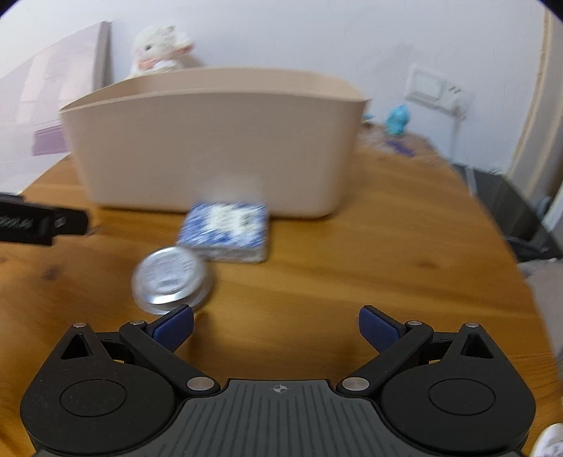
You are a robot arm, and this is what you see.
The blue-and-white patterned tissue pack is roughly 6.7 cm across.
The image puts the blue figurine at pixel (397, 119) at a depth of 47.1 cm.
The camera sees the blue-and-white patterned tissue pack at a depth of 19.4 cm.
